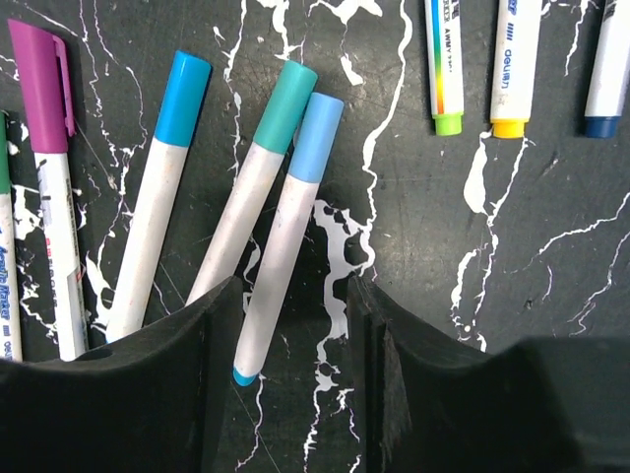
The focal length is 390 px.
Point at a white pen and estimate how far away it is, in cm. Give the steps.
Location: (189, 78)
Edges: (138, 194), (173, 204)
Apparent size = √((173 − 138)² + (204 − 194)²) = 36 px
Real size ≈ 1.3 cm
Distance from the camera = focal length × real size ÷ apparent size = 390 × 1.3 ÷ 36 = 14.1 cm
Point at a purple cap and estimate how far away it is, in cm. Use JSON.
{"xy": [40, 51], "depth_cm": 12.5}
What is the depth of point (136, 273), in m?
0.15
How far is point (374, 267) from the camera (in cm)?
16.1
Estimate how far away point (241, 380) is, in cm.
16.4
